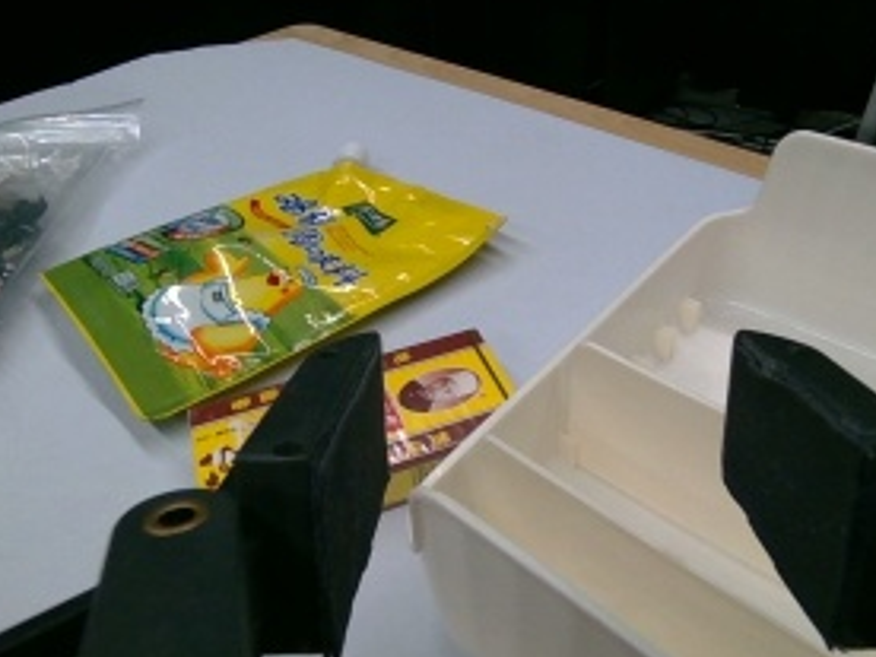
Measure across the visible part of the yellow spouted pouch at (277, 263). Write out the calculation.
Physical size: about 20.0 cm
Opposite edges: (95, 350), (433, 190)
Size in the image = sqrt((433 - 95)^2 + (350 - 190)^2) = 374 px
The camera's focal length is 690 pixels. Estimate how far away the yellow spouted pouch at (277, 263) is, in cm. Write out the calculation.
Depth = focal length * physical size / size in the image = 690 * 20.0 / 374 = 36.9 cm
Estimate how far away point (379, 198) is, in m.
0.411
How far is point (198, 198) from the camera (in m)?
0.430
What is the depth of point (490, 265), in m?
0.374
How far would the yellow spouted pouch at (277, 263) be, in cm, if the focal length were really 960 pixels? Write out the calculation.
Depth = focal length * physical size / size in the image = 960 * 20.0 / 374 = 51.3 cm
